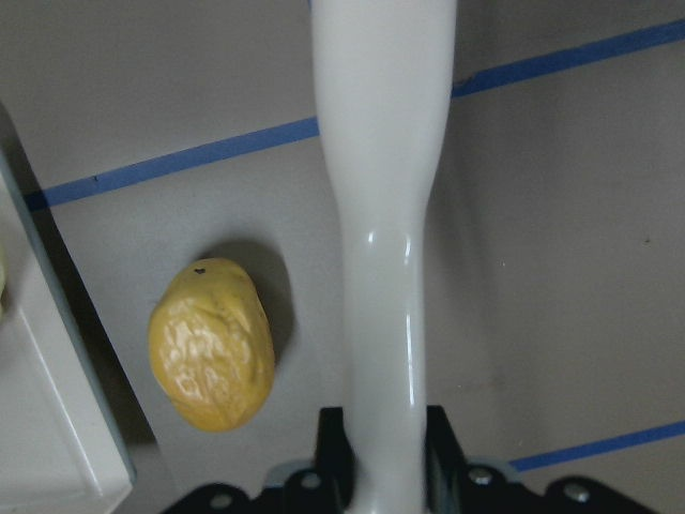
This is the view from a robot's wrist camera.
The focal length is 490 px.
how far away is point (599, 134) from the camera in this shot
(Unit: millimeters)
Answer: 265 mm
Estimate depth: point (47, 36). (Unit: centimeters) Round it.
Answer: 25 cm
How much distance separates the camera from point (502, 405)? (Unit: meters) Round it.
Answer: 0.31 m
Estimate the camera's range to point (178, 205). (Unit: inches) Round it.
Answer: 11 in
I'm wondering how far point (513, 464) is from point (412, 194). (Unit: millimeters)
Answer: 248 mm
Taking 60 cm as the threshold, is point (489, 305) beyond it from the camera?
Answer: no
